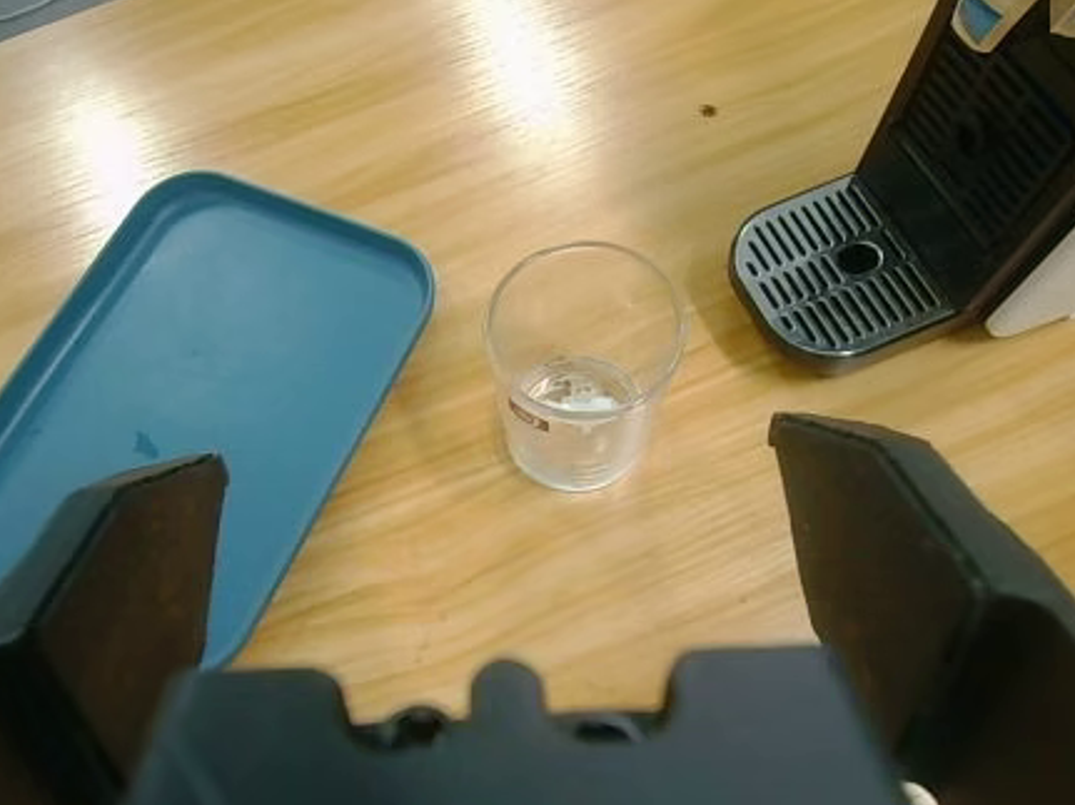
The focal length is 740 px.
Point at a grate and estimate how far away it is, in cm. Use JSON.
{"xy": [824, 270], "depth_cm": 33.0}
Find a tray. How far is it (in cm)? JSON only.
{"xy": [240, 325], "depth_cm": 36.9}
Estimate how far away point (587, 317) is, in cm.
32.7
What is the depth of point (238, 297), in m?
0.37
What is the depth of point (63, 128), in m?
0.42
